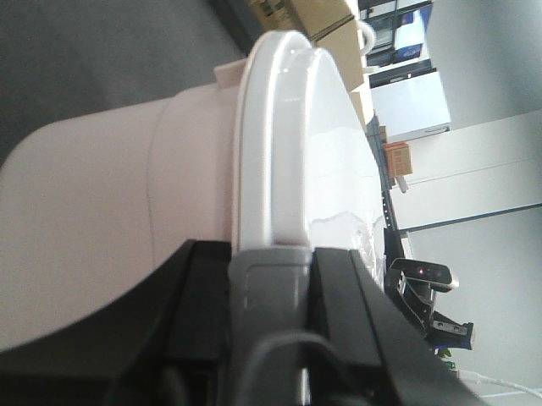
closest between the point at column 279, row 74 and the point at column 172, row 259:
the point at column 172, row 259
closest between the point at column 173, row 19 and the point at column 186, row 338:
the point at column 186, row 338
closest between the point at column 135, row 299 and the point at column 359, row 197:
the point at column 135, row 299
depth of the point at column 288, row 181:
0.113 metres
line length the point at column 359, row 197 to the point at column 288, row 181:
0.114 metres
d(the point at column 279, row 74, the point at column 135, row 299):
0.082 metres
